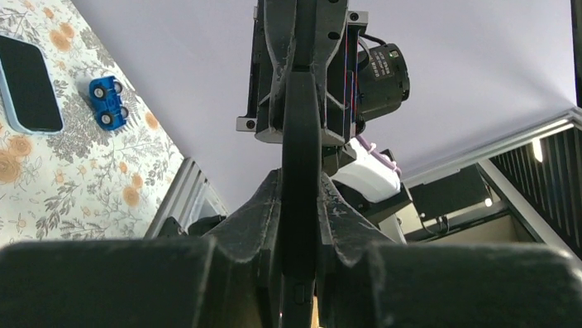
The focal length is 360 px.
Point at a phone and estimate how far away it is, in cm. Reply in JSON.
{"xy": [32, 108], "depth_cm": 50.6}
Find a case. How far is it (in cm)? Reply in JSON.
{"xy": [11, 113], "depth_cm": 47.5}
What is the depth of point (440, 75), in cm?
81.6
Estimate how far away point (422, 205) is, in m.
1.018
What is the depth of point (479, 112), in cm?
86.4
